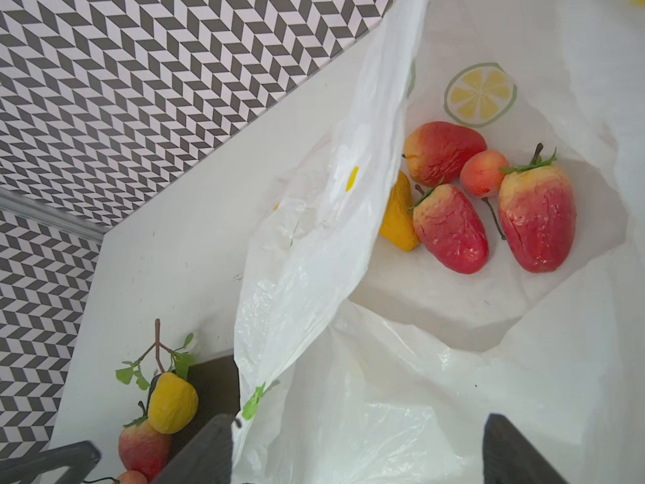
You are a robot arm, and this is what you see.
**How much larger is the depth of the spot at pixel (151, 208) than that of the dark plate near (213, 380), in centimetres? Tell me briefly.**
My estimate is 27.8 cm.

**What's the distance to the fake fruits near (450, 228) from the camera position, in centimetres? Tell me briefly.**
Looks like 25.5 cm.

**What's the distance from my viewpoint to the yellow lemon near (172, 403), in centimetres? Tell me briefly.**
37.2 cm, roughly.

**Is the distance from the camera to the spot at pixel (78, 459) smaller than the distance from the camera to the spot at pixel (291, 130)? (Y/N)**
Y

